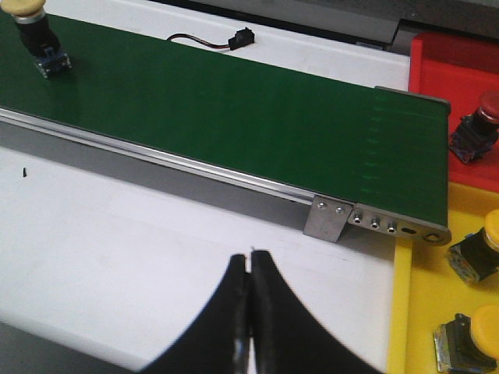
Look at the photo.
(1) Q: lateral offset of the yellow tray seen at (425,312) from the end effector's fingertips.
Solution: right: 152 millimetres
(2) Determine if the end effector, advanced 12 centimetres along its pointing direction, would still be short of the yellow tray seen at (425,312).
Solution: yes
